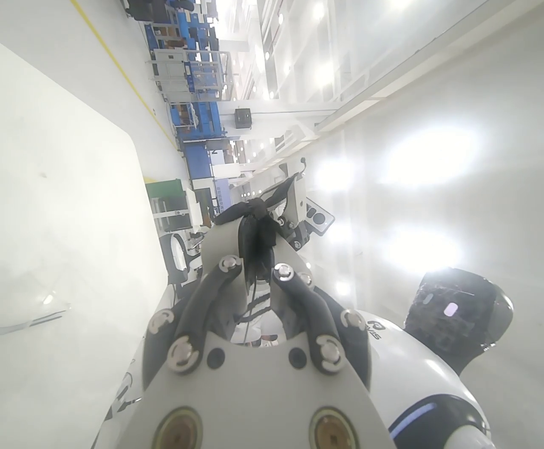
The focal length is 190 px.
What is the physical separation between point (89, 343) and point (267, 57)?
768.7 centimetres

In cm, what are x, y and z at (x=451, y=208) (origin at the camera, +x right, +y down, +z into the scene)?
(234.4, -17.9, 233.8)

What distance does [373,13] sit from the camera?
112.64 inches

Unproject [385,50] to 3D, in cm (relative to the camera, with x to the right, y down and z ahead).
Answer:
(179.0, -249.3, 274.9)

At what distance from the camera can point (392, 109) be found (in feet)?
9.381

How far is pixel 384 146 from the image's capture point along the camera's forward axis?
3036 millimetres

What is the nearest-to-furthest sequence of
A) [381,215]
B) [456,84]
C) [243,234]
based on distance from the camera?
[243,234] → [456,84] → [381,215]

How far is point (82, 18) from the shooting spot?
1763mm

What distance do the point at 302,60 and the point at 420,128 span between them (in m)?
4.077

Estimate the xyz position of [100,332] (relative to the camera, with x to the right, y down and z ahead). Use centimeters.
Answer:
(-27.7, 18.7, 32.5)

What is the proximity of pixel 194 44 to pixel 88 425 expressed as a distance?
660.8 cm

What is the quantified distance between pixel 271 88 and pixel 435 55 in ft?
16.622

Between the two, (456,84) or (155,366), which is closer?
(155,366)

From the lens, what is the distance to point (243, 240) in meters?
0.133

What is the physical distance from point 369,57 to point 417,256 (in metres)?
3.180

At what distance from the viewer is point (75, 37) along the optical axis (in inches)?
62.44

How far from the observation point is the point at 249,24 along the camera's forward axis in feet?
18.424

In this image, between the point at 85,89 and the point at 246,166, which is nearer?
the point at 85,89

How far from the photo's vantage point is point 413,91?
8.073 feet

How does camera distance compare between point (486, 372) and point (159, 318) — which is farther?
point (486, 372)

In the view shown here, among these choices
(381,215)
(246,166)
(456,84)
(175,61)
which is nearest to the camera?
(456,84)

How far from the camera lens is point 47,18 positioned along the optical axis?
1.290 m
